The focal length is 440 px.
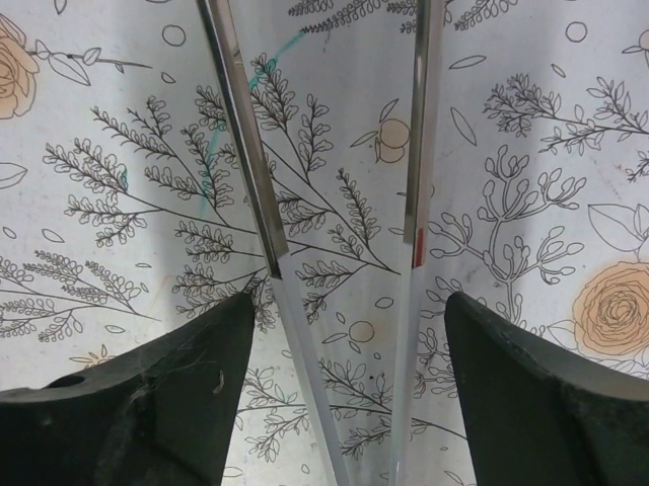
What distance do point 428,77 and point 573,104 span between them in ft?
0.15

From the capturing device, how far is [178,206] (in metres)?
0.14

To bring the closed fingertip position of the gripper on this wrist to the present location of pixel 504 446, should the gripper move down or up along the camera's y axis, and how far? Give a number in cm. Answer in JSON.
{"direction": "down", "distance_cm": 2.3}

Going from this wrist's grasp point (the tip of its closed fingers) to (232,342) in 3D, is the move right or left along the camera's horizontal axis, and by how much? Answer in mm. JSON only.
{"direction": "left", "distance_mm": 34}

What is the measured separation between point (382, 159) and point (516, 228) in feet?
0.17

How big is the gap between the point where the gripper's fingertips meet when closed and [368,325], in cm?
1.4

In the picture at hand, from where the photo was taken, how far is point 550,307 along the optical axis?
154 mm

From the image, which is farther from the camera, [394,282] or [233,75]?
[394,282]

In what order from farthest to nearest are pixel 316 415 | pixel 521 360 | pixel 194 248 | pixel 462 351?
pixel 316 415, pixel 194 248, pixel 462 351, pixel 521 360

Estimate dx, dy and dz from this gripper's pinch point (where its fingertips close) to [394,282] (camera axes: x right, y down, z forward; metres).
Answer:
(0.016, -0.006, 0.002)

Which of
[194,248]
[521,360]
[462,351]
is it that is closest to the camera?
[521,360]

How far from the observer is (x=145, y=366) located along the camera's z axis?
0.283ft

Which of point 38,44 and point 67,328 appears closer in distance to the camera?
point 38,44

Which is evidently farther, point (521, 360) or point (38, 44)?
point (38, 44)

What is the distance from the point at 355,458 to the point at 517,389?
11.2 cm

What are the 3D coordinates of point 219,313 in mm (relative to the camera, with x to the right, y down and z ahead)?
(-29, 19, 122)

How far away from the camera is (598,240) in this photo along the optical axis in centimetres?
14.6

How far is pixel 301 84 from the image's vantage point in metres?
0.13

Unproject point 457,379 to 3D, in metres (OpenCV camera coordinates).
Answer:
(0.040, 0.041, 0.129)

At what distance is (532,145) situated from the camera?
0.445 feet

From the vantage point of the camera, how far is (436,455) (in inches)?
6.90

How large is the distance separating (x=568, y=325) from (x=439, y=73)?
10.2 cm

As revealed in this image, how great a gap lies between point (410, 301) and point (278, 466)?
3.48 inches

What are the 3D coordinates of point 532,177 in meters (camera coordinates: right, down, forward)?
(0.068, -0.021, 0.139)

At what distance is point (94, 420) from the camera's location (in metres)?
0.06

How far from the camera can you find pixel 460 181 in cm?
14.0

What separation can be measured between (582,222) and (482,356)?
71 mm
